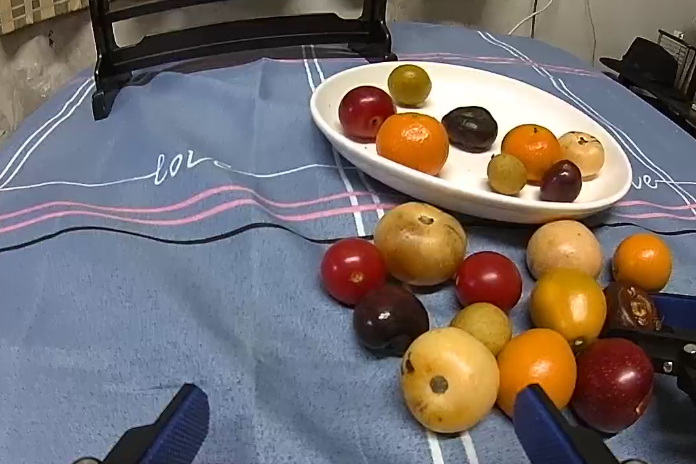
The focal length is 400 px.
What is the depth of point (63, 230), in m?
0.203
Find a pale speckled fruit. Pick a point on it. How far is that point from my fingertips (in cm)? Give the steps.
Where the fingertips would meet: at (358, 378), depth: about 13.1 cm
Pale speckled fruit: at (448, 374), depth: about 13.3 cm
Forward = object depth - fingertip depth = 13.3 - 13.1 = 0.2 cm
Right of the fingertips: about 3.1 cm
Down from the fingertips: about 0.0 cm
Straight-line distance = sqrt(forward^2 + right^2 + down^2) = sqrt(0.2^2 + 3.1^2 + 0.0^2) = 3.1 cm
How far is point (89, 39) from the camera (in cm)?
81.6
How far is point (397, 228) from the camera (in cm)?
18.7
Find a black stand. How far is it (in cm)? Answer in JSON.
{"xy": [365, 35], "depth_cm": 44.9}
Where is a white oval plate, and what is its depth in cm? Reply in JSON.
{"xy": [514, 103], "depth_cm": 35.6}
